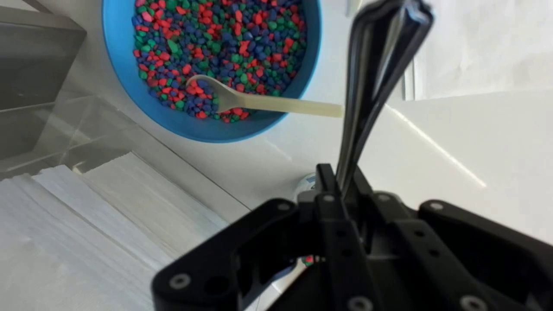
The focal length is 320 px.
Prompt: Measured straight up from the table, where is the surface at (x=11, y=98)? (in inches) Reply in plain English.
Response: The surface at (x=11, y=98) is 2.2 inches above the table.

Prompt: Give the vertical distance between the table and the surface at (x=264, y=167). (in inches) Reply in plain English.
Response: Measured up from the table, the surface at (x=264, y=167) is at 0.0 inches.

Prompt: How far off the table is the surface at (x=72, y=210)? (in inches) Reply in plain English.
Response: Measured up from the table, the surface at (x=72, y=210) is at 5.6 inches.

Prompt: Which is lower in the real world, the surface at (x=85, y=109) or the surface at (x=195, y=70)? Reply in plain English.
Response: The one that's lower is the surface at (x=85, y=109).

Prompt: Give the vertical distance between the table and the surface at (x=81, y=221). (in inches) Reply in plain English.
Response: Relative to the table, the height of the surface at (x=81, y=221) is 5.7 inches.

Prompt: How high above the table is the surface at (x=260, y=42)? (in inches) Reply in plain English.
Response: The surface at (x=260, y=42) is 1.5 inches above the table.

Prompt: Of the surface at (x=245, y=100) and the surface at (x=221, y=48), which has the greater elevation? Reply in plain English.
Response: Of the surface at (x=245, y=100) and the surface at (x=221, y=48), the surface at (x=245, y=100) is higher.

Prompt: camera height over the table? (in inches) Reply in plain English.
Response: The camera is 12.5 inches above the table.

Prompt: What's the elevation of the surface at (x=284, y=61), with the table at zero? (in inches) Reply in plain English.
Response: Measured up from the table, the surface at (x=284, y=61) is at 1.5 inches.

